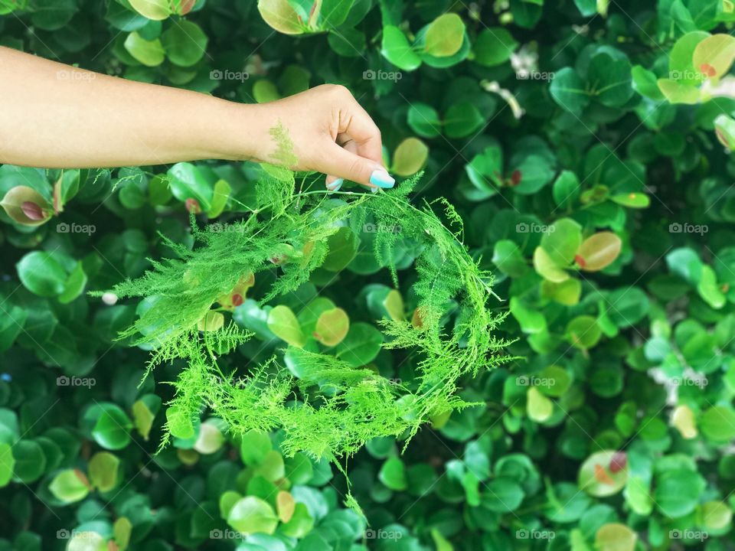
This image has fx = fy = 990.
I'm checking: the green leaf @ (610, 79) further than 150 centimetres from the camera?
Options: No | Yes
No
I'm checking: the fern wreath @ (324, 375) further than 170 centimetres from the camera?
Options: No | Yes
No
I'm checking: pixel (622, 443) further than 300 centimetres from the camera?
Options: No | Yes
No
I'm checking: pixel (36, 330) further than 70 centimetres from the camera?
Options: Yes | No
Yes
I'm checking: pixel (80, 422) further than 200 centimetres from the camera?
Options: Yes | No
No
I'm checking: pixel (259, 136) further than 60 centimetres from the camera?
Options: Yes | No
Yes
